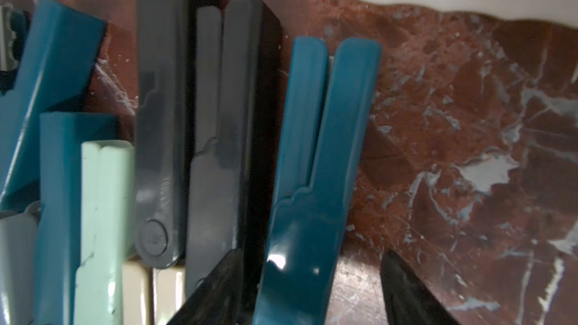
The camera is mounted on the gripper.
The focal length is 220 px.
> How far apart are the fingertips and the dark teal pruning pliers located at (322, 124)?
5.4 cm.
